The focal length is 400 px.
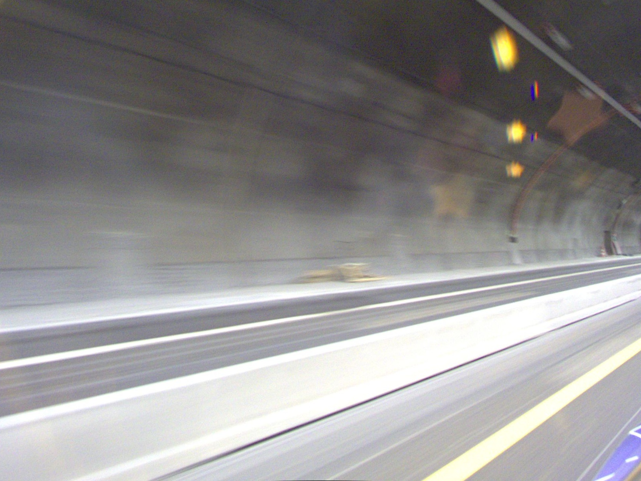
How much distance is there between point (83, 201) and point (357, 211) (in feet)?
27.4

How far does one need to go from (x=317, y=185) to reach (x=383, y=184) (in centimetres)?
300

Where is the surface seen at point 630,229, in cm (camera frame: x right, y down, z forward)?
(2939, -105, 3748)

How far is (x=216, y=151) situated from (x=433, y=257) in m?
10.4

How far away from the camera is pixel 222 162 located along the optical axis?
34.0 ft

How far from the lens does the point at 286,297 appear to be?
990cm

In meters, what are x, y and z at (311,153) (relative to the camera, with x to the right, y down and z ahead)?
(-0.28, -2.50, 11.85)

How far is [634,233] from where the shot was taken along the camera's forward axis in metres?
38.4

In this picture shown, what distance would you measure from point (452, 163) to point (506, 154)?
141 inches

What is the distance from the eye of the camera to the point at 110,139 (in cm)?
860

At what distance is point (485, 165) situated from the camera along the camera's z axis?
17652 mm

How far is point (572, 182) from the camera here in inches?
955

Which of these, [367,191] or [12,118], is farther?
[367,191]

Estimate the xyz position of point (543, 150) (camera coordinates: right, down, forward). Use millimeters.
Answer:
(11025, -4255, 19514)

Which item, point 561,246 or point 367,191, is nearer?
point 367,191

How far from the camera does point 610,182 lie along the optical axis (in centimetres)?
2791

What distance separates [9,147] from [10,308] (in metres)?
2.93

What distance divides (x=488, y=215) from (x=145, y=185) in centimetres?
1630

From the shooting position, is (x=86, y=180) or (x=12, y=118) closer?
(x=12, y=118)

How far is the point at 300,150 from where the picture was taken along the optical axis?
11.6 metres

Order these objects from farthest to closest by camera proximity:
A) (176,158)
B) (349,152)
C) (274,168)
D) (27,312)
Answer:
(349,152), (274,168), (176,158), (27,312)

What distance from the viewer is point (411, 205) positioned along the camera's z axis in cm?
1578

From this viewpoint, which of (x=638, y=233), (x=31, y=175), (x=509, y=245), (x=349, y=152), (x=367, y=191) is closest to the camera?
(x=31, y=175)
